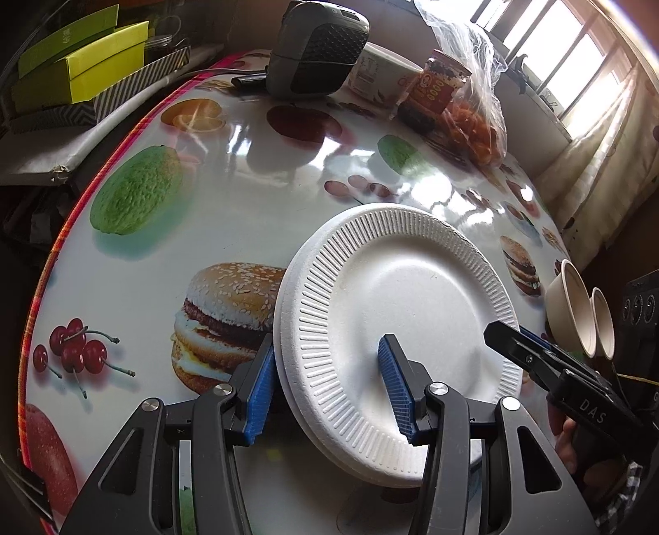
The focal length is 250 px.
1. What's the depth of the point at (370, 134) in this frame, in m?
0.260
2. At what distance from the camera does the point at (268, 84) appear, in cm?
22.1
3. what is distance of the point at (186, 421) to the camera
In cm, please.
6.2
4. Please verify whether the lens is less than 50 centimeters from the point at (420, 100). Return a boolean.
True
